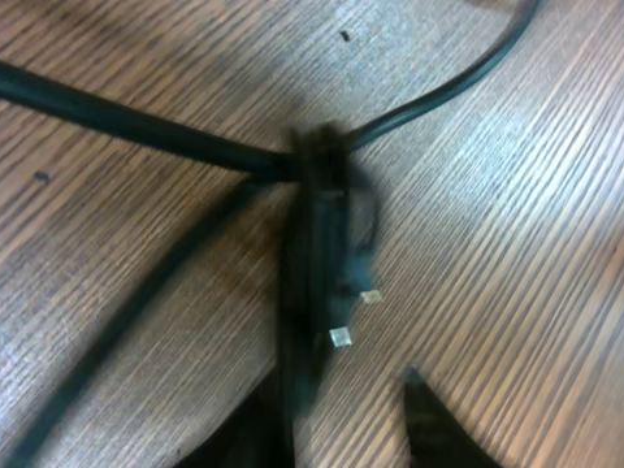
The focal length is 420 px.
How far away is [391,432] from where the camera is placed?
175 mm

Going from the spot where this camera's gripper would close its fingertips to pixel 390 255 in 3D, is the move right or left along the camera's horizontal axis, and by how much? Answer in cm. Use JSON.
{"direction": "right", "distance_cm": 2.5}

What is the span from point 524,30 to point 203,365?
0.207 meters

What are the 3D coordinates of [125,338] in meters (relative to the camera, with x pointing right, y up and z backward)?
(-0.057, -0.032, -0.134)

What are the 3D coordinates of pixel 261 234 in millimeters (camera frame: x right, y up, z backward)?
(-17, 0, -149)

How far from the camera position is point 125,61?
0.130 meters

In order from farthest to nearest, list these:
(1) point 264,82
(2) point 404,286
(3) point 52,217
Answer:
(2) point 404,286, (1) point 264,82, (3) point 52,217

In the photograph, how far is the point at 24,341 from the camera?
124mm

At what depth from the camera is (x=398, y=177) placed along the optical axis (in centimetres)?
17.1

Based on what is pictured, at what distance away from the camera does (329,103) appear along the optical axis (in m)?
0.157

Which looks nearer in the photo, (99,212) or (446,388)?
(99,212)

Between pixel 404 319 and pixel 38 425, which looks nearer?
pixel 38 425

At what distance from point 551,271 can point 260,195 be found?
0.162 m

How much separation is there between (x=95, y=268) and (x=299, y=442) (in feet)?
0.311

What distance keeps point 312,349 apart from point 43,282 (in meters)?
0.088

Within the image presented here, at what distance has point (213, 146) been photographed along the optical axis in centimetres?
14.1

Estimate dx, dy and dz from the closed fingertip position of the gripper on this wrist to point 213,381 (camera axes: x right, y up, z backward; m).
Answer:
(-0.041, -0.016, -0.050)

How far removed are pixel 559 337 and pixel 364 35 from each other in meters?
0.185

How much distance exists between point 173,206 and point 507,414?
18.7 cm

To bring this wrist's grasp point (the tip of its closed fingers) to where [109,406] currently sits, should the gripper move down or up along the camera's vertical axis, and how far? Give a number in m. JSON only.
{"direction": "down", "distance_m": 0.018}

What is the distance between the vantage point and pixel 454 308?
7.32 inches

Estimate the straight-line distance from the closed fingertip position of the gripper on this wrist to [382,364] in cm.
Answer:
8.3

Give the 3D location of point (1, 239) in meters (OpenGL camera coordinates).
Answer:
(-0.083, -0.002, -0.121)

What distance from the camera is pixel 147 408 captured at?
137 millimetres

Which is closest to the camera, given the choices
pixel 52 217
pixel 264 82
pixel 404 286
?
pixel 52 217

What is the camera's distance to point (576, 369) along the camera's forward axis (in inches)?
8.90
